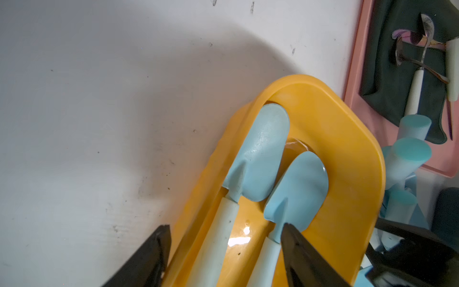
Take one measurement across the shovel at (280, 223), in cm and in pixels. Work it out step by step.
Actual size ≈ 12.5 cm
Endpoints: (255, 264), (320, 160)
Size in pixels = √((320 - 255)² + (264 - 160)²) = 123 px
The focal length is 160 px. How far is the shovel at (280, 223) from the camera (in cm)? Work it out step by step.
Distance = focal length · actual size / size in pixels = 160 · 12.5 / 123 = 16.3 cm
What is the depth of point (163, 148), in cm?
14.2
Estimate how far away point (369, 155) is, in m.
0.15
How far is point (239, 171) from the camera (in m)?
0.15
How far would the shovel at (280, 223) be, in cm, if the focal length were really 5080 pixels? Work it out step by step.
Distance = focal length · actual size / size in pixels = 5080 · 12.5 / 123 = 516.3 cm
